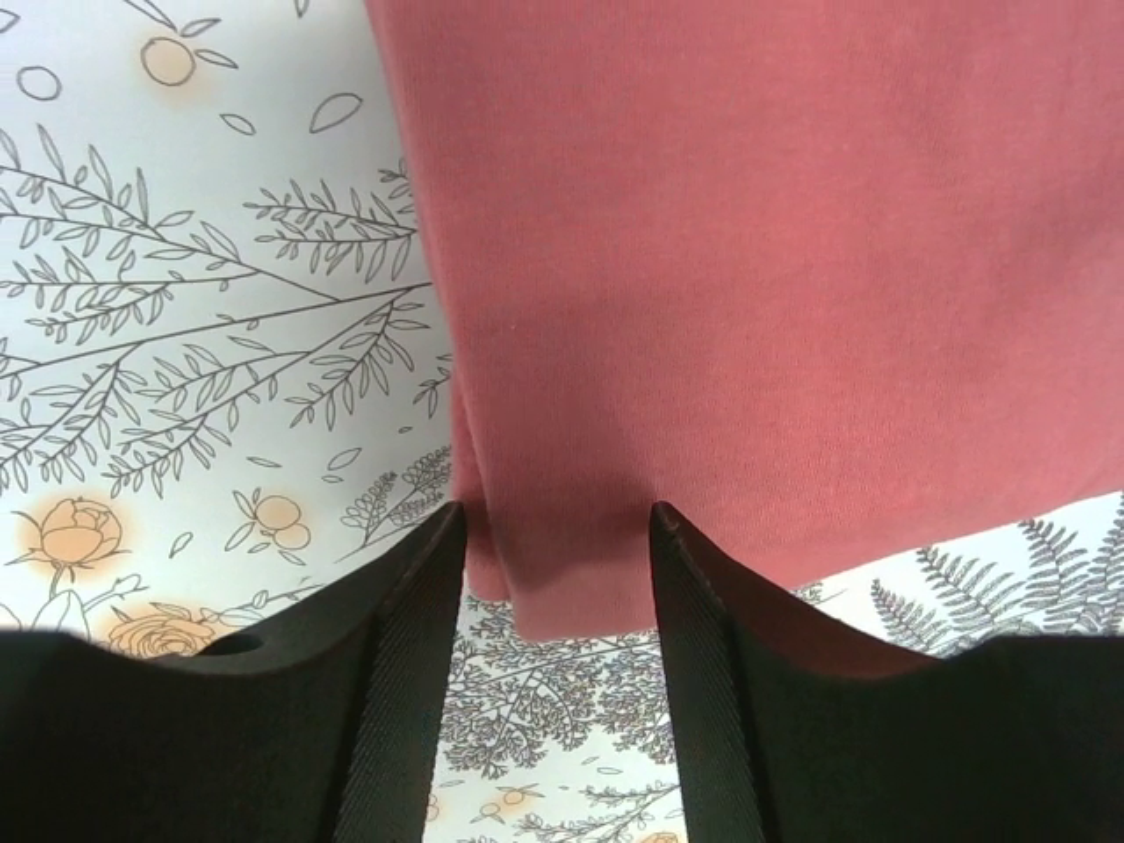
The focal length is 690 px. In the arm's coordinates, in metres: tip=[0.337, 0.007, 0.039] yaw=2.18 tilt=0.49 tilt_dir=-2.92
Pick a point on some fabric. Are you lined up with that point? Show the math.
Fabric: pixel (775, 264)
Going straight down, the gripper lands at: (549, 498)
Error right in the picture ≈ 0.049 m
Error up in the picture ≈ 0.051 m
Picture right, in the arm's axes = (cos(yaw), sin(yaw)) = (cos(2.18), sin(2.18)) = (-0.572, 0.820)
Picture up, in the arm's axes = (-sin(yaw), cos(yaw)) = (-0.820, -0.572)
Move = error right · picture right + error up · picture up = 0.049 · (-0.572, 0.820) + 0.051 · (-0.820, -0.572) = (-0.070, 0.011) m
Goal = tip + move = (0.337, 0.007) + (-0.070, 0.011) = (0.267, 0.018) m
Length of the move = √((-0.070)² + 0.011²) = 0.071 m
Lined up (within 0.02 m)? 0.071 ≥ 0.02, so no
